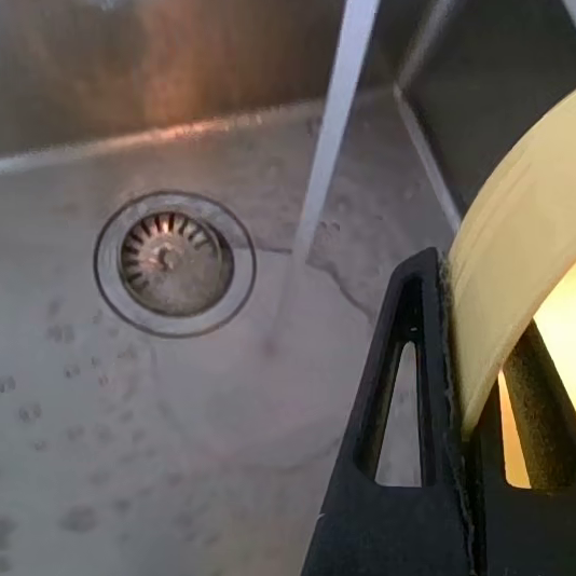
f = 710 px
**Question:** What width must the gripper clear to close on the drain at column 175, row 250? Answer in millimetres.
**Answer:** 117 mm

